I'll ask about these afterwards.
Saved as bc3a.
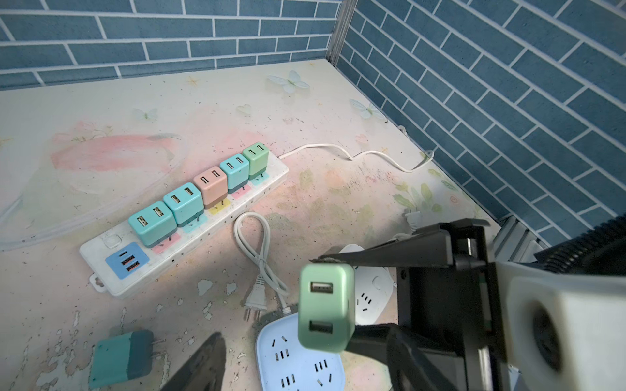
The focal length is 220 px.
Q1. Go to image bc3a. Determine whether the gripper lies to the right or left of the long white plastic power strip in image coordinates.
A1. Right.

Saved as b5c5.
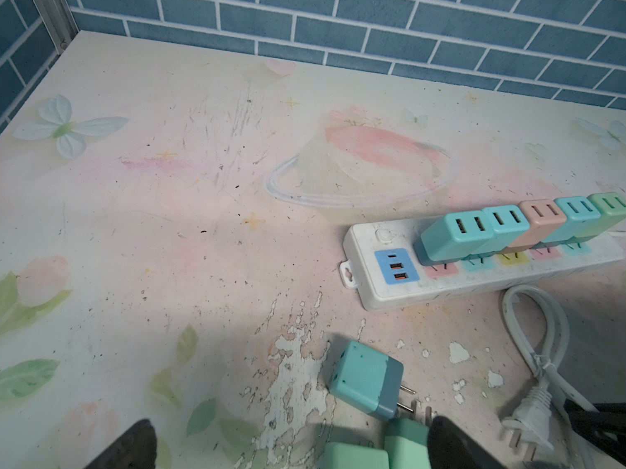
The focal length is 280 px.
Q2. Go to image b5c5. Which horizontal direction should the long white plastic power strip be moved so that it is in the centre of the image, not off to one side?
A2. Left.

